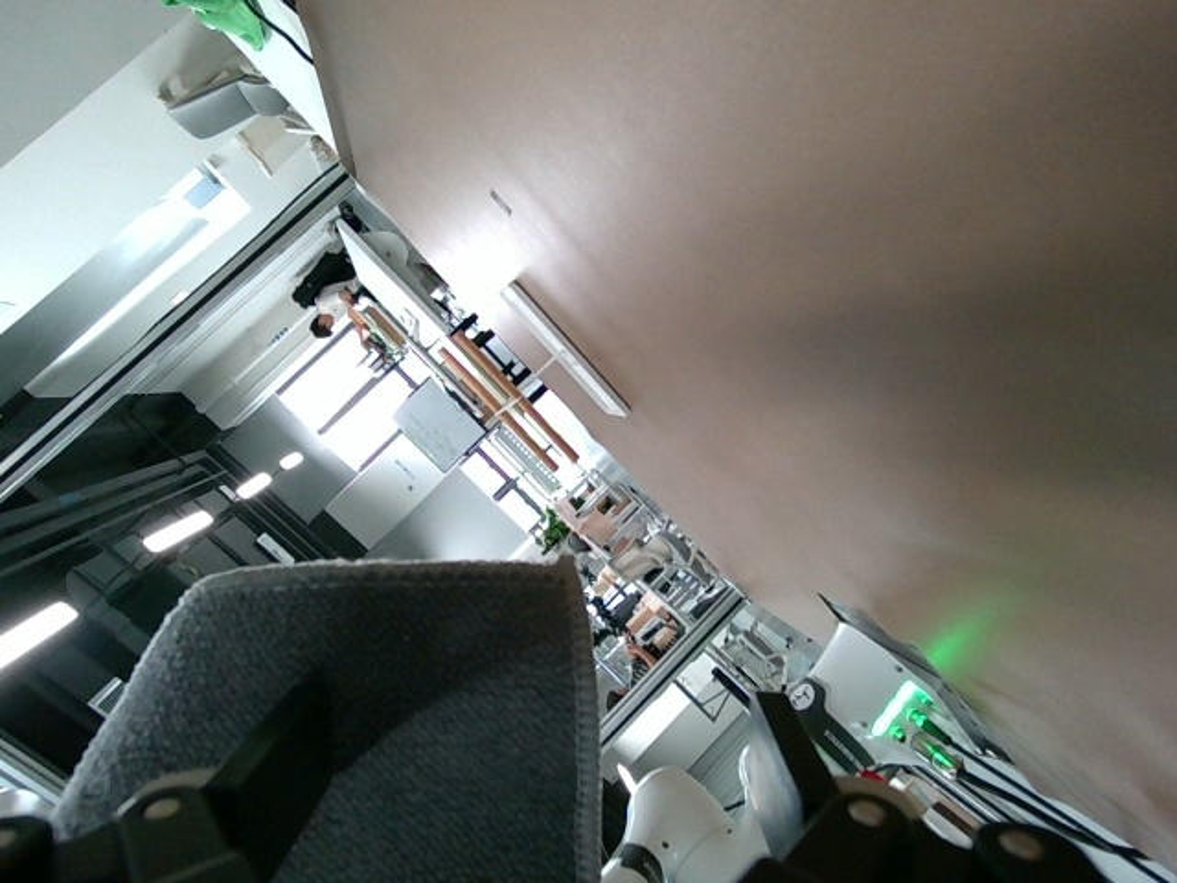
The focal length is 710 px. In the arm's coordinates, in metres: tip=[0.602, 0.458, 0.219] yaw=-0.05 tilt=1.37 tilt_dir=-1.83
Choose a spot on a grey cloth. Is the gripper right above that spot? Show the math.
Grey cloth: at (455, 666)
Spot straight below the gripper: (1116, 100)
Offset right in the image ≈ -0.020 m
Offset up in the image ≈ 0.018 m (measured in the arm's xy plane; from this camera angle, the point appears below the landing spot)
Image right, in the arm's axes = (cos(yaw), sin(yaw)) = (cos(-0.05), sin(-0.05)) = (0.999, -0.050)
Image up, in the arm's axes = (-sin(yaw), cos(yaw)) = (0.050, 0.999)
Move = offset right * image right + offset up * image up = -0.020 * (0.999, -0.050) + 0.018 * (0.050, 0.999) = (-0.019, 0.019) m
Goal = tip + move = (0.602, 0.458) + (-0.019, 0.019) = (0.583, 0.477) m
Distance to move = sqrt((-0.019)^2 + 0.019^2) = 0.027 m
Lined up (within 0.02 m)? 0.027 >= 0.02, so no
